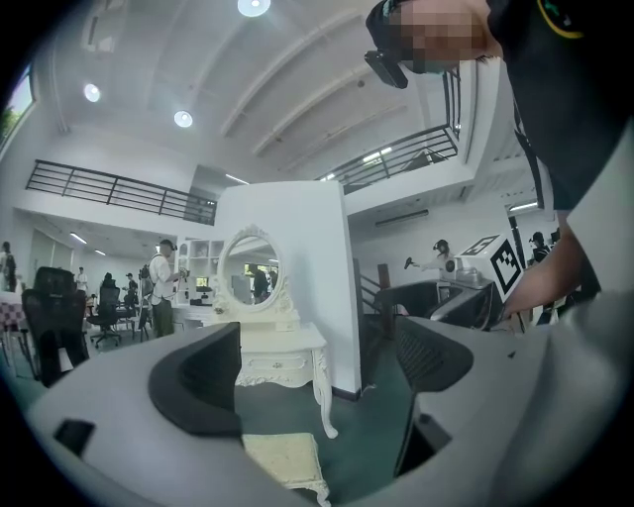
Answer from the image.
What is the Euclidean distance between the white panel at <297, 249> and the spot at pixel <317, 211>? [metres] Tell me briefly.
About 0.45 m.
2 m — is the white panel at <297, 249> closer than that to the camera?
Yes.
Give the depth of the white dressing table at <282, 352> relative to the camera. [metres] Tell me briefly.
About 0.71 m.
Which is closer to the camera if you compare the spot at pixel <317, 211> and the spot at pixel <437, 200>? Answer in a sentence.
That would be the spot at pixel <317, 211>.
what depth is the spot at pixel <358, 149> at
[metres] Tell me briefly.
Depth: 4.15 m.
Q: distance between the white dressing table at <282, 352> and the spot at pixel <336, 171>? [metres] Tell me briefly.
Best guess: 3.86 m.
